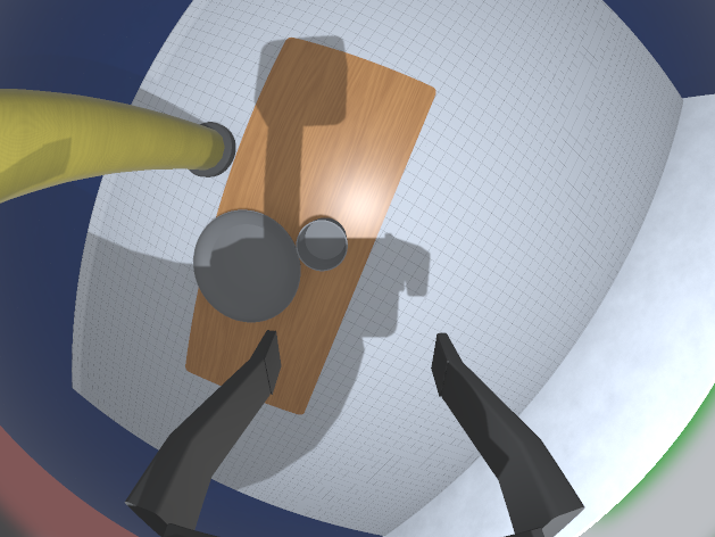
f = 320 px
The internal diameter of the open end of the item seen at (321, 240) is 3 inches.
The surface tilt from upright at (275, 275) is 90 degrees.
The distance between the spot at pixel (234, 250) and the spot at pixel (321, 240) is 6 inches.
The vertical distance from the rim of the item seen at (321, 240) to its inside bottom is 2 inches.
